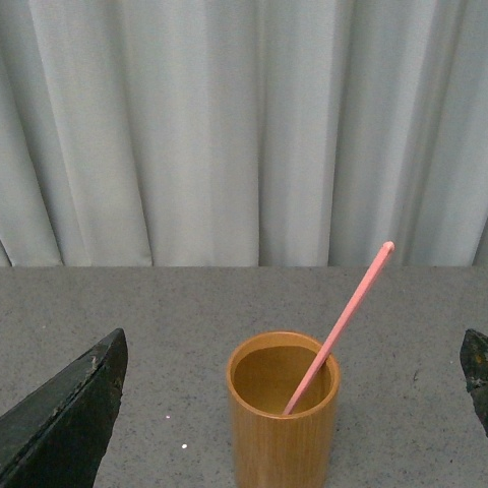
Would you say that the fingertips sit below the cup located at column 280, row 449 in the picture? No.
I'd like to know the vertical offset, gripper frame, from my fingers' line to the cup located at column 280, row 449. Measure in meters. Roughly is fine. Nudge it 0.19 meters down.
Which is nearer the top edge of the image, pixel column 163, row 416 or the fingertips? The fingertips are nearer the top of the image than pixel column 163, row 416.
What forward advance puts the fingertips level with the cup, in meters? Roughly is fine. 0.10 meters forward.
